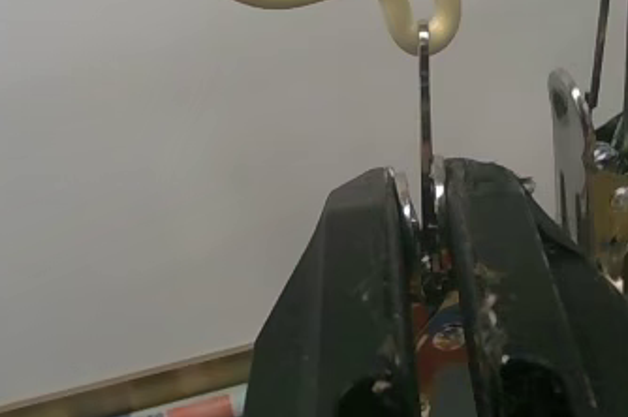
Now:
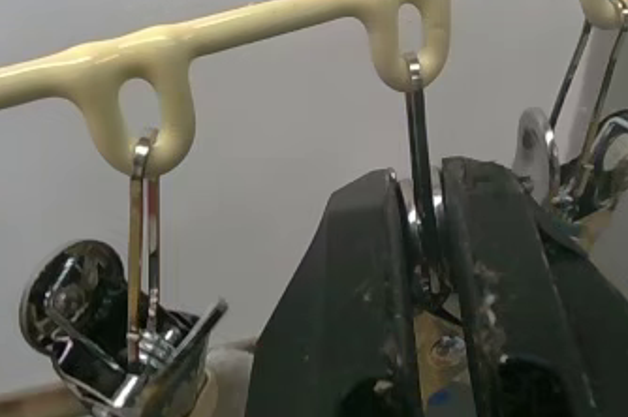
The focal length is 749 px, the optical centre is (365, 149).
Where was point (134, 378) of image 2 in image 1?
hidden
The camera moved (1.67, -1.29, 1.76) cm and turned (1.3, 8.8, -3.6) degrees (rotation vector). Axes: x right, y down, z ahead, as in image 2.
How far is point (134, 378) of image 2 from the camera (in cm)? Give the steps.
In image 1: hidden, so can't triangulate
Depth by eye: about 14.0 cm
